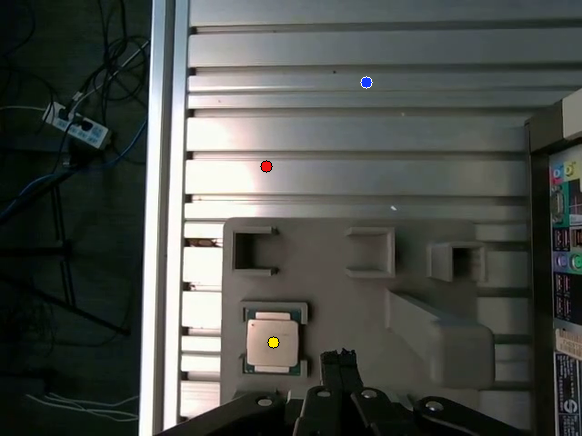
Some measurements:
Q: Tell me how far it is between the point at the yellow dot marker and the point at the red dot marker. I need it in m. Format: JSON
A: {"estimate_m": 0.153}
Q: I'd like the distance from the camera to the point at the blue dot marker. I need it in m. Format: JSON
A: {"estimate_m": 0.323}
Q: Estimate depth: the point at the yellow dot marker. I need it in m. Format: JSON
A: {"estimate_m": 0.299}
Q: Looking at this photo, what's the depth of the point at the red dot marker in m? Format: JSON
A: {"estimate_m": 0.327}
